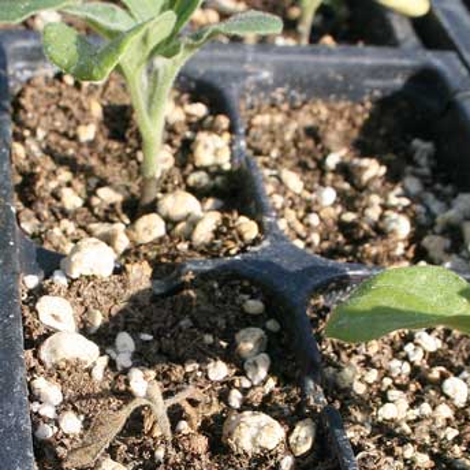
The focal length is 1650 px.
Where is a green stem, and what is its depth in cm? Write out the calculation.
Pixel: (150, 118)
Endpoints: (148, 204), (156, 62)
Apparent span = √((156 − 148)² + (204 − 62)²) = 142 px
True span ≈ 2.5 cm
Depth = focal length × true span ÷ apparent span = 1650 × 2.5 ÷ 142 = 29.0 cm
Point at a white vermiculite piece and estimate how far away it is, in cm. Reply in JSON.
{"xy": [253, 432], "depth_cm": 25.2}
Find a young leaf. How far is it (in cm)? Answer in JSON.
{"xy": [410, 306], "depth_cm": 23.4}
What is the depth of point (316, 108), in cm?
33.2
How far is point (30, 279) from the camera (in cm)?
26.9
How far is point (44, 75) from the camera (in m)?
0.320
